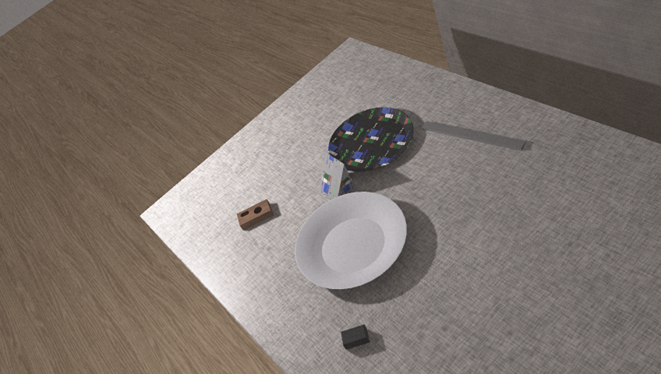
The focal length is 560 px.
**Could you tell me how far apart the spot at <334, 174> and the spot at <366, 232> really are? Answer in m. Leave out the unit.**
0.129

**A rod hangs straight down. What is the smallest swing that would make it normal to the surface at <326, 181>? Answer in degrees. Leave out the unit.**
53

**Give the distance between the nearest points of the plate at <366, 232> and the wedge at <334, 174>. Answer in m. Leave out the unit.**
0.015

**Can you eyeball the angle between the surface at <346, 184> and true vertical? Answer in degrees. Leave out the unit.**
0

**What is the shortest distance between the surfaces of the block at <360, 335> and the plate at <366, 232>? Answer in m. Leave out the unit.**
0.060

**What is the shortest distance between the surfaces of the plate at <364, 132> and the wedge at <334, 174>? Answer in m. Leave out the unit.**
0.011

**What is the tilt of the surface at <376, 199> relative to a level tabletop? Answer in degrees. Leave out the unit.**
29

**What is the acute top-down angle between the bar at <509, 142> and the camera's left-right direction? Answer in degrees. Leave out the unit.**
36

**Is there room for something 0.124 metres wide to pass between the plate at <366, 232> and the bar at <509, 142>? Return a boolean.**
True

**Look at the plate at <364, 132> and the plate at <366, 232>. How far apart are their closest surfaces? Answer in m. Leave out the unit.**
0.059

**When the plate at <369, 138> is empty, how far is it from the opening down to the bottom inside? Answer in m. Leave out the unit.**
0.009

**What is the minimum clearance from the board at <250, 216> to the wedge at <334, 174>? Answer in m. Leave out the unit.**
0.094

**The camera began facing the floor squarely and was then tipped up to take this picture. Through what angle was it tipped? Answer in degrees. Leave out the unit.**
46

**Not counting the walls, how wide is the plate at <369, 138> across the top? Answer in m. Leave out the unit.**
0.166

